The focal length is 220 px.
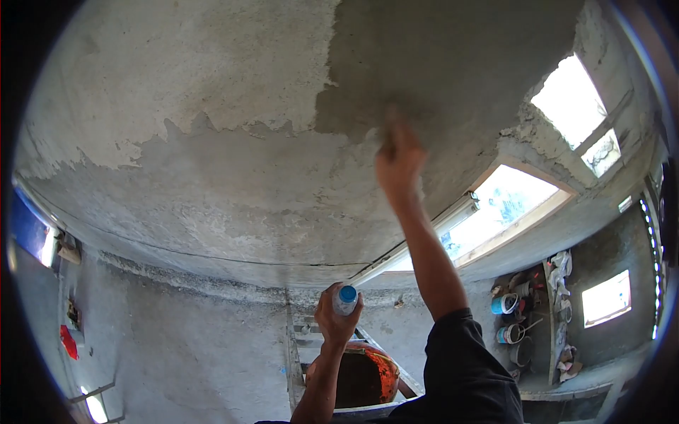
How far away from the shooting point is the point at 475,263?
1.411m

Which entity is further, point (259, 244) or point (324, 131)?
point (259, 244)

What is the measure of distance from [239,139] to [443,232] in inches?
26.31

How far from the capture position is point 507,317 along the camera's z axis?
2192 mm

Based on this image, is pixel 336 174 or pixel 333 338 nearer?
pixel 333 338

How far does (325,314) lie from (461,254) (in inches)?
65.95

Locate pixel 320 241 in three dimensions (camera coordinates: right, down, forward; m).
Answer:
(-0.096, 0.127, 0.906)

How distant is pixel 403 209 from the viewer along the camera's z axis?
0.319 metres

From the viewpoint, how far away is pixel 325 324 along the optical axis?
38.0 cm

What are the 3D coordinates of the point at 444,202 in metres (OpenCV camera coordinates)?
(0.327, -0.029, 0.651)

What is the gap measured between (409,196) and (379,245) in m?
0.696

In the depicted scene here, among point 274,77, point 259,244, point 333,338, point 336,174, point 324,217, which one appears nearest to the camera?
point 274,77

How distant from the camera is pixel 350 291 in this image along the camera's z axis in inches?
14.98

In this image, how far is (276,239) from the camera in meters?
0.872

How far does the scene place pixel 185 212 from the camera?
0.647m

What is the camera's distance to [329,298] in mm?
397

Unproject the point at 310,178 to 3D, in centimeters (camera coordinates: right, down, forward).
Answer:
(-8.3, -8.3, 53.6)

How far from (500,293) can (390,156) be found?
3274mm

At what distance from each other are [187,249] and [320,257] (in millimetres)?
788

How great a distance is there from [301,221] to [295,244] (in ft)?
0.732

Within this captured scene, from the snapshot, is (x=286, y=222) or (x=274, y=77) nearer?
(x=274, y=77)

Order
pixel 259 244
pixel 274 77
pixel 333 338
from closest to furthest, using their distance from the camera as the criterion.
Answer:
pixel 274 77, pixel 333 338, pixel 259 244

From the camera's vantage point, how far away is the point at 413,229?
0.326 m
